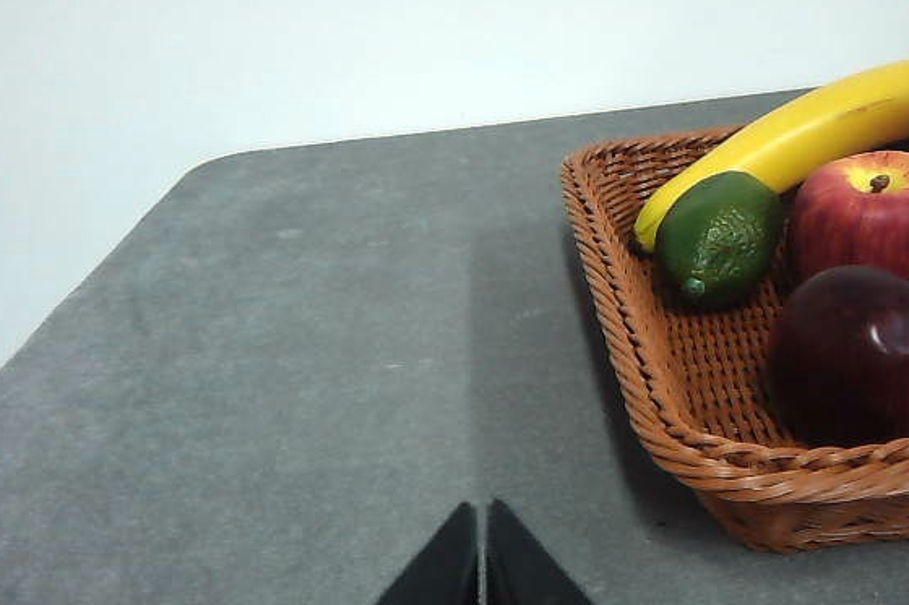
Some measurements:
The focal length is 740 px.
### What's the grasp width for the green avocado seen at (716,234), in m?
I'd put it at 0.053 metres.

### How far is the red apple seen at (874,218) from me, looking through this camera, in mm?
Approximately 304 millimetres.

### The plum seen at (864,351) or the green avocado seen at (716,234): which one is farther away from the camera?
I'd go with the green avocado.

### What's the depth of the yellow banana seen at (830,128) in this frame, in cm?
The yellow banana seen at (830,128) sits about 38.0 centimetres away.

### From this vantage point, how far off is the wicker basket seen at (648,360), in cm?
The camera is 25.3 centimetres from the wicker basket seen at (648,360).

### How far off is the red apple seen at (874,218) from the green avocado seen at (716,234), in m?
Around 0.063 metres, point to point.

